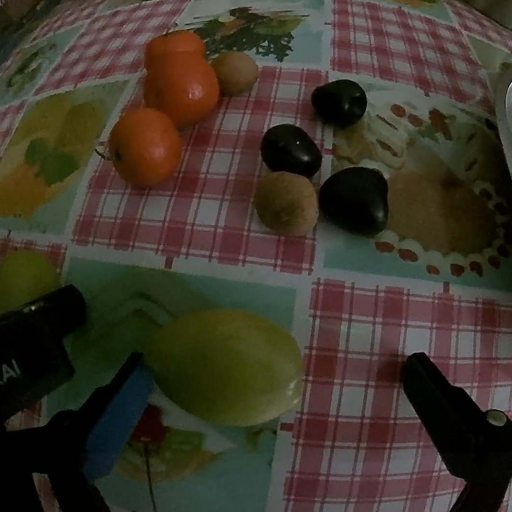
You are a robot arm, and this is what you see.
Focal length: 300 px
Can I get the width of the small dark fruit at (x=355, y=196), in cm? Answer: Best guess: 2.7 centimetres.
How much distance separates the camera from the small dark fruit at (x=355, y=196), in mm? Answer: Maybe 108 millimetres.
